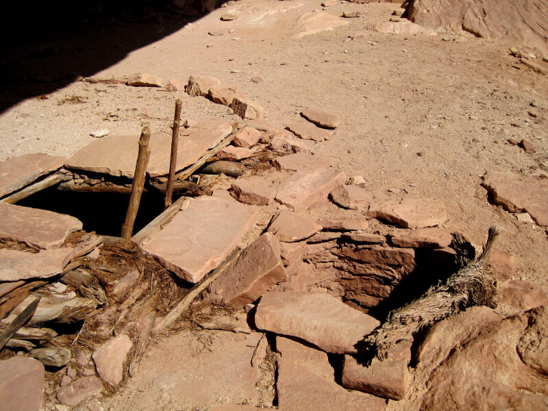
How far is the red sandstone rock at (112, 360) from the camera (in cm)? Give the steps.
Endpoints: (122, 334), (107, 384)
True span ≈ 37.8 cm
Span in pixels = √((122 - 107)² + (384 - 334)²) = 52 px
Focal length ≈ 410 px
Distance from the camera = focal length · true span / span in pixels = 410 · 37.8 / 52 = 298.0 cm
